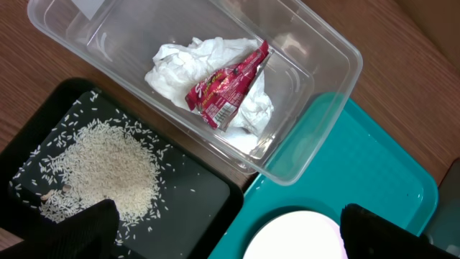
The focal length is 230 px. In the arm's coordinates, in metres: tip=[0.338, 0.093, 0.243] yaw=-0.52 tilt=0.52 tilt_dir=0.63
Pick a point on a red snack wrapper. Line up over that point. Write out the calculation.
Red snack wrapper: at (216, 96)
Going straight down, the gripper lands at: (191, 156)
Offset right in the picture ~ 0.028 m
Offset up in the picture ~ 0.080 m
Picture right, in the arm's axes = (cos(yaw), sin(yaw)) = (cos(-0.52), sin(-0.52)) = (0.868, -0.497)
Picture up, in the arm's axes = (-sin(yaw), cos(yaw)) = (0.497, 0.868)
Move = offset right * picture right + offset up * picture up = 0.028 * (0.868, -0.497) + 0.080 * (0.497, 0.868) = (0.064, 0.056) m
New position = tip + move = (0.338, 0.093) + (0.064, 0.056) = (0.402, 0.149) m
Length of the move = sqrt(0.064**2 + 0.056**2) = 0.085 m
Lined up before moving (within 0.02 m)? 0.085 >= 0.02, so no
